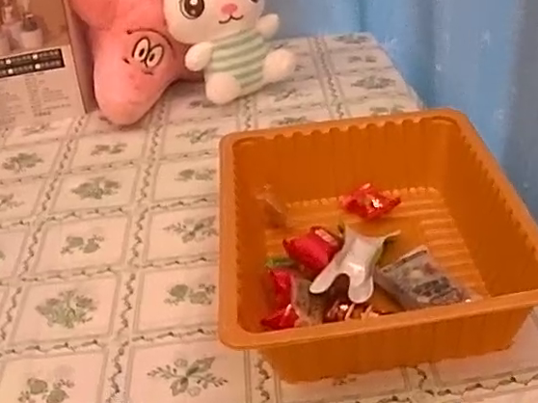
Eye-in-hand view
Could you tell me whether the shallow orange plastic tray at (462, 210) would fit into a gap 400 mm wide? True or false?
True

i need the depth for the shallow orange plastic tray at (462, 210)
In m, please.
0.573 m

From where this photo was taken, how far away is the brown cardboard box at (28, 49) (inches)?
30.8 in

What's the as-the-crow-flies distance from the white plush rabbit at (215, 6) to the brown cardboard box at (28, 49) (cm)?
22.7 cm

